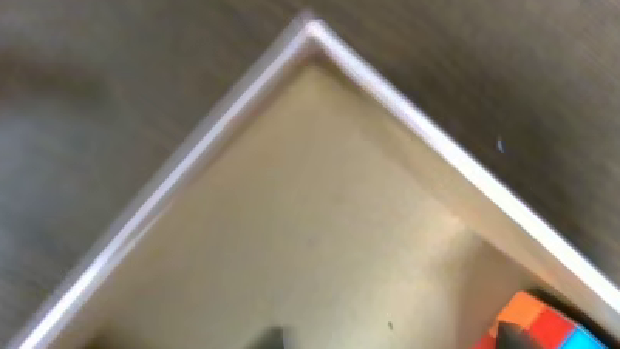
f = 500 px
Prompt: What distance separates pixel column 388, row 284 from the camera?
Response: 0.223 metres

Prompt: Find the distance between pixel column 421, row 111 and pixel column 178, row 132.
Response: 0.105 metres

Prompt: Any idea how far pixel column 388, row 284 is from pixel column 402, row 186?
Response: 0.045 metres

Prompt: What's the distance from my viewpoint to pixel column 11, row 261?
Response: 0.224 metres

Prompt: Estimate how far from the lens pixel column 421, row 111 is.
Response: 0.220 metres

